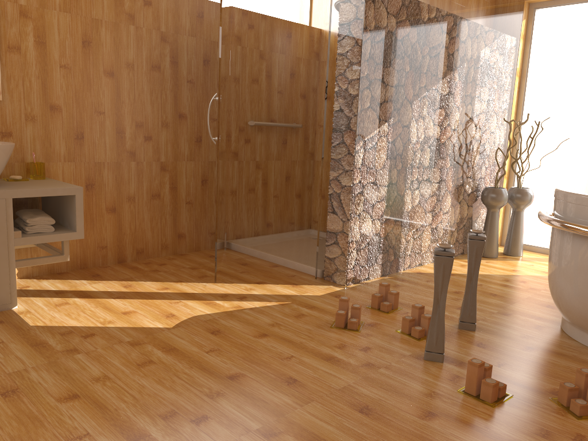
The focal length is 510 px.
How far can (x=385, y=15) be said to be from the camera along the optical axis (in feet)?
9.34

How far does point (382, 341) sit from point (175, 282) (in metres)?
1.31

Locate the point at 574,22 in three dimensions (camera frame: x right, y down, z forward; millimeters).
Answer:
(2164, -1530, 3928)

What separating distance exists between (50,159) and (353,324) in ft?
6.38

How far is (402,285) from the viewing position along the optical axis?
3110mm

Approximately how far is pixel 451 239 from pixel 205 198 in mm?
1843

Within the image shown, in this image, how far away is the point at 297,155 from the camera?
14.1ft

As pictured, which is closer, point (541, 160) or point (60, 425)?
point (60, 425)

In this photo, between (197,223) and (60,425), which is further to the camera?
(197,223)

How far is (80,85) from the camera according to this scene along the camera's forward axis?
9.72 feet

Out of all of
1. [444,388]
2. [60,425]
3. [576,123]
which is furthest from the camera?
[576,123]

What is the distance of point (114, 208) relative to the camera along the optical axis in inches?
127

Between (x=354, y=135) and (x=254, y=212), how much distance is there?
143cm

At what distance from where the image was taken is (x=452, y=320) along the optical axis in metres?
2.55

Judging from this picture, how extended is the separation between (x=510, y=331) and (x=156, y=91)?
252 cm

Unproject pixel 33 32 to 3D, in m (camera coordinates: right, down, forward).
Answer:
(-1.41, -1.02, 2.75)

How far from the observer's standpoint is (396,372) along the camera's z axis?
6.43 feet

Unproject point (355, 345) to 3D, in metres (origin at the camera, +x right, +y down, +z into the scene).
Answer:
(0.26, 0.54, 2.20)

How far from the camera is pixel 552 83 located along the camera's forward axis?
408 cm

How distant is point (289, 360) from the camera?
2.02 metres

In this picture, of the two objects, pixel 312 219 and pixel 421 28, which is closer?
pixel 421 28

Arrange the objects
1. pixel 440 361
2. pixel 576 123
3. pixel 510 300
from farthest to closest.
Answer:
pixel 576 123 > pixel 510 300 > pixel 440 361

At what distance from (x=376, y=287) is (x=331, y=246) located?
0.37m
